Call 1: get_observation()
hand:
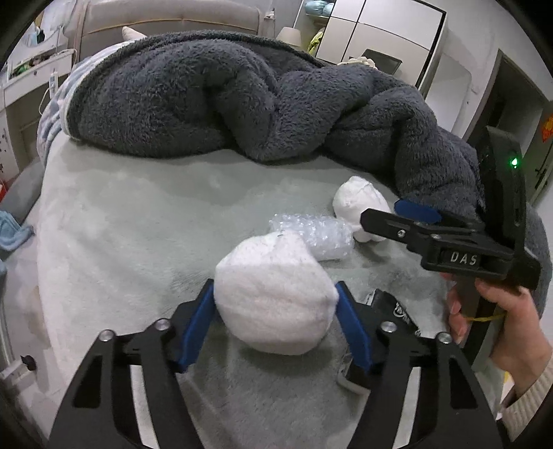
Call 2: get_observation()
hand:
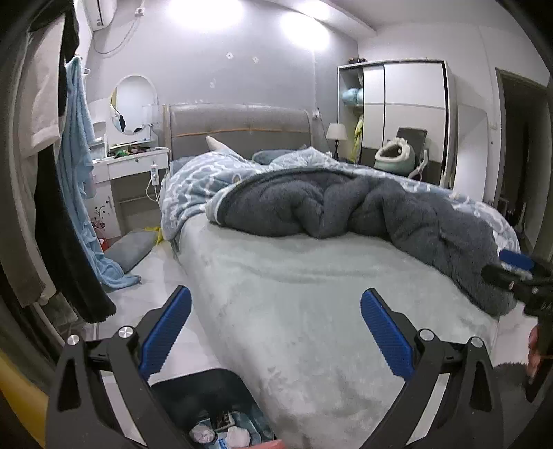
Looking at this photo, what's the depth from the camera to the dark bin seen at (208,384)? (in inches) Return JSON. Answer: {"result_in": 12.9}
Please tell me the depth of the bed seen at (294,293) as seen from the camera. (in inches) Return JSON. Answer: {"result_in": 14.5}
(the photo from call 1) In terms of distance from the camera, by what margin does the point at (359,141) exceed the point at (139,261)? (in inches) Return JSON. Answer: {"result_in": 5.3}
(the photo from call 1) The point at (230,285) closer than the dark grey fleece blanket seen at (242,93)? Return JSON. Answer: {"result": true}
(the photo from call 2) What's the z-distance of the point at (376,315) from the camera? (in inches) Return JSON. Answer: {"result_in": 3.5}
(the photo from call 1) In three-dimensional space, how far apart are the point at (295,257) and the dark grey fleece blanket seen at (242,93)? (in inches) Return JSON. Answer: {"result_in": 7.1}
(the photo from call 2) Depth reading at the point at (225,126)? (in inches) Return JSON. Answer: {"result_in": 66.3}
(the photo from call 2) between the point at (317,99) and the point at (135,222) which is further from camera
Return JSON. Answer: {"result": "point at (317,99)"}
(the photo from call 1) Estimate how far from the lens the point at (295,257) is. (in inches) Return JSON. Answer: {"result_in": 4.1}
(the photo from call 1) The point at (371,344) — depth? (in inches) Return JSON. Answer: {"result_in": 2.6}
